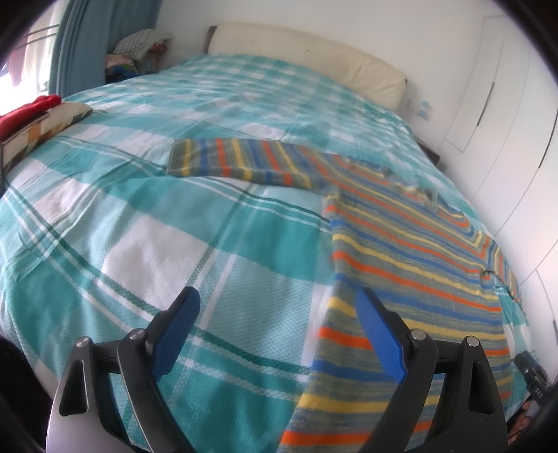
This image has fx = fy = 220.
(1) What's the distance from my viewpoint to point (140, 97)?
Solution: Roughly 48.9 cm from the viewpoint.
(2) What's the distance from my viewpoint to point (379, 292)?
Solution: Roughly 18.5 cm from the viewpoint.
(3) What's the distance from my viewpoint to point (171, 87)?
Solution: Roughly 67.8 cm from the viewpoint.
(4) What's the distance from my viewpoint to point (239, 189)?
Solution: Roughly 25.7 cm from the viewpoint.
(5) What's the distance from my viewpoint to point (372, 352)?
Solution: Roughly 13.8 cm from the viewpoint.
